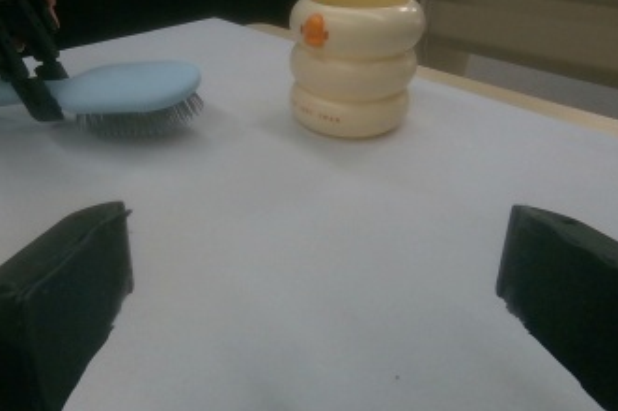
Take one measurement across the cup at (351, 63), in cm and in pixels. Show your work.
Actual size ≈ 9.6 cm
Endpoints: (292, 63), (417, 63)
Size in the image = 417 - 292 = 125 px
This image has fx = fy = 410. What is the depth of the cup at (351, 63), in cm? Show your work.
Distance from the camera = focal length · actual size / size in the image = 410 · 9.6 / 125 = 31.5 cm
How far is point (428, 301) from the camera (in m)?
0.199
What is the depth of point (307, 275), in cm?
21.2
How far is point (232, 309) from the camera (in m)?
0.196
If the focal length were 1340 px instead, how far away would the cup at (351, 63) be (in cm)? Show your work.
Distance from the camera = focal length · actual size / size in the image = 1340 · 9.6 / 125 = 102.9 cm
